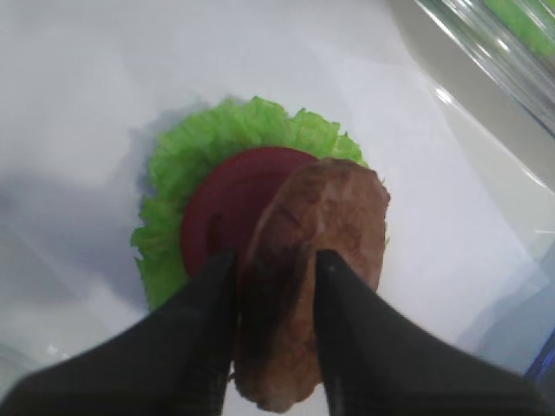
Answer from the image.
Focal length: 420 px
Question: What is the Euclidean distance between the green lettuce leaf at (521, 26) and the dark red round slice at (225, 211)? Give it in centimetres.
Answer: about 15.1 centimeters

